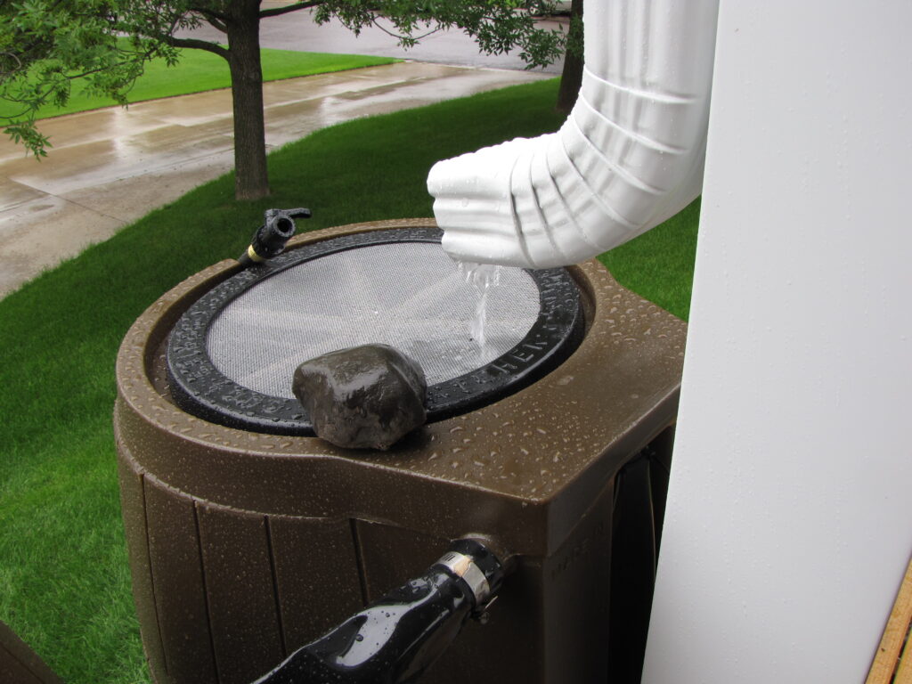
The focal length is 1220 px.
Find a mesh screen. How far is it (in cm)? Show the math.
Position in the image: (368, 313)
Opposite edges: (209, 330), (537, 297)
Apparent span = sqrt((537 - 209)**2 + (330 - 297)**2) = 330 px
Real span ~ 34.7 cm
Distance from the camera = focal length * real span / apparent span = 1220 * 34.7 / 330 = 128.3 cm
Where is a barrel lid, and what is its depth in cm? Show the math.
Position in the image: (359, 311)
Opposite edges: (169, 347), (582, 311)
Apparent span = sqrt((582 - 169)**2 + (347 - 311)**2) = 415 px
Real span ~ 42.6 cm
Distance from the camera = focal length * real span / apparent span = 1220 * 42.6 / 415 = 125.2 cm
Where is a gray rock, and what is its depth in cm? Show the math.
Position in the image: (362, 395)
Opposite edges: (292, 389), (423, 401)
Apparent span = sqrt((423 - 292)**2 + (401 - 389)**2) = 132 px
Real span ~ 10.9 cm
Distance from the camera = focal length * real span / apparent span = 1220 * 10.9 / 132 = 100.7 cm
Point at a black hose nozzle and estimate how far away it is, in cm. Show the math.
Position in the image: (272, 234)
Opposite edges: (243, 265), (299, 207)
Apparent span = sqrt((299 - 243)**2 + (265 - 207)**2) = 81 px
Real span ~ 9.0 cm
Distance from the camera = focal length * real span / apparent span = 1220 * 9.0 / 81 = 135.6 cm
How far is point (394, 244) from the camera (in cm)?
146.7
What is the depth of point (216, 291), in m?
1.361
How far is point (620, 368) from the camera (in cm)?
111.3
